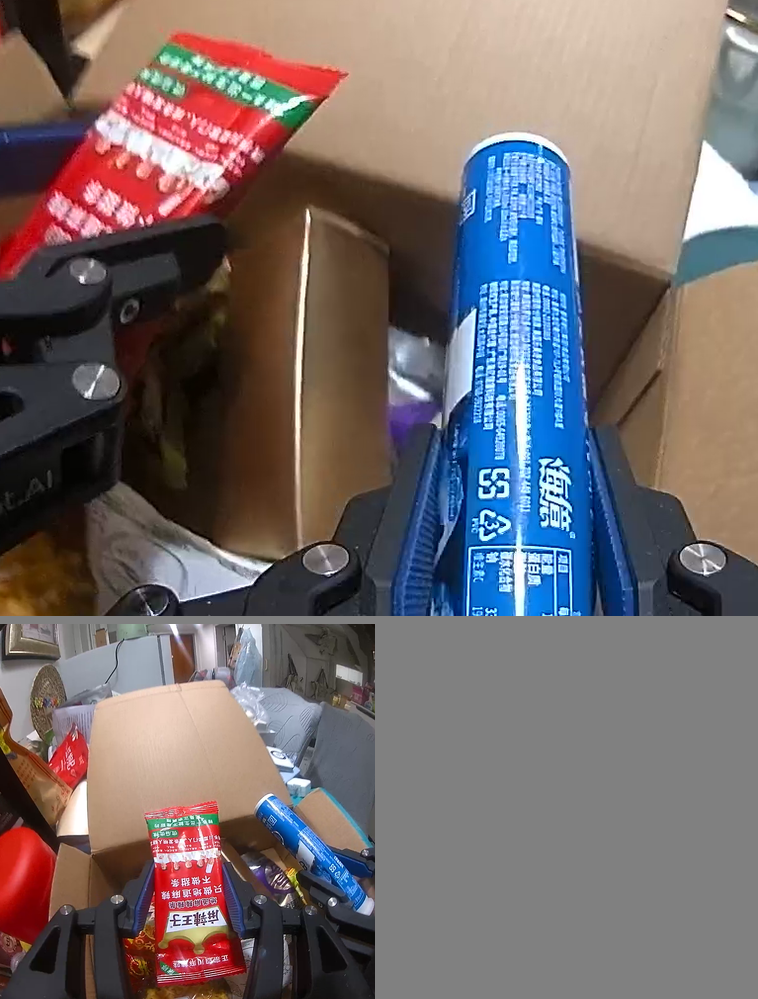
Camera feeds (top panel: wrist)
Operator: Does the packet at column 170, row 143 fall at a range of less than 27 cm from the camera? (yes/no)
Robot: yes
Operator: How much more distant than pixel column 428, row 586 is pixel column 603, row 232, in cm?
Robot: 7.9 cm
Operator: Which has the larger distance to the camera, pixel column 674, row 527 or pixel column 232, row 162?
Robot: pixel column 232, row 162
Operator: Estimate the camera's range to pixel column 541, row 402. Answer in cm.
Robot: 10.4 cm
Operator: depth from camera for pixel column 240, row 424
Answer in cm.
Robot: 17.2 cm
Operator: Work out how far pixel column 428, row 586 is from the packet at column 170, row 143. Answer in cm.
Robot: 11.8 cm
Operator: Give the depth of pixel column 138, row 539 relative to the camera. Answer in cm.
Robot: 14.9 cm
